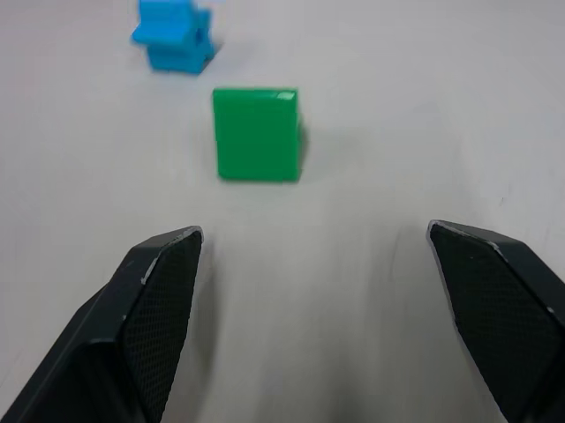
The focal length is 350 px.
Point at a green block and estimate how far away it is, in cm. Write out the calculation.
Position in the image: (256, 119)
Edge pixels: (256, 88), (256, 180)
Size in the image = 180 - 88 = 92 px
Real size ≈ 3.2 cm
Depth = focal length * real size / size in the image = 350 * 3.2 / 92 = 12.2 cm
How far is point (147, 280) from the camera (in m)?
0.07
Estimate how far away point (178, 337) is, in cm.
7.8
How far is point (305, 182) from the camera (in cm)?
13.0
